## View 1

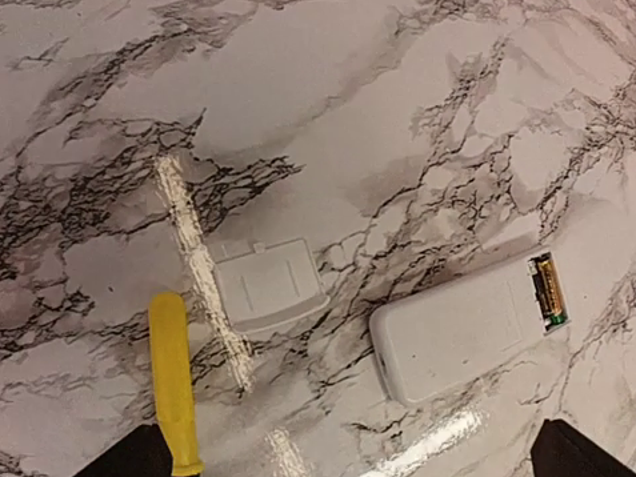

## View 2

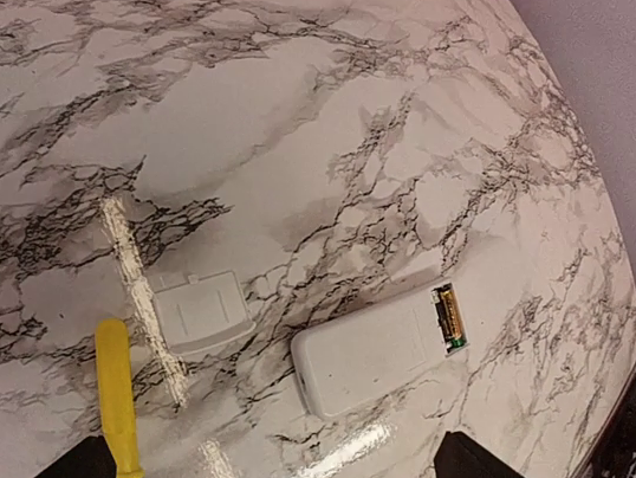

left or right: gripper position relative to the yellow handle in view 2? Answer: right
